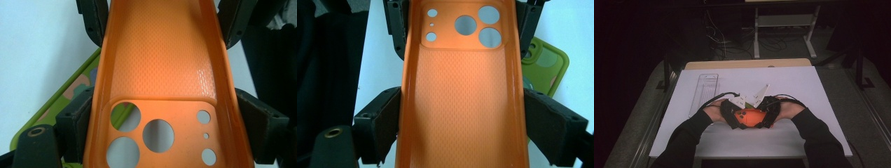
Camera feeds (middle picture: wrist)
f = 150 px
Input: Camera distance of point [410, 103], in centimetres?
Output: 8.8 cm
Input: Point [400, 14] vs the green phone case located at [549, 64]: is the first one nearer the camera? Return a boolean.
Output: true
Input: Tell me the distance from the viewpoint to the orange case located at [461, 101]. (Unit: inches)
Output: 3.5 in
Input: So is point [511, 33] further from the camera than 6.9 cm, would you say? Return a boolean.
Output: true
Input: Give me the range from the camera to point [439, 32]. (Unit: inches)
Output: 3.9 in
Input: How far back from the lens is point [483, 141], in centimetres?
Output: 8.4 cm
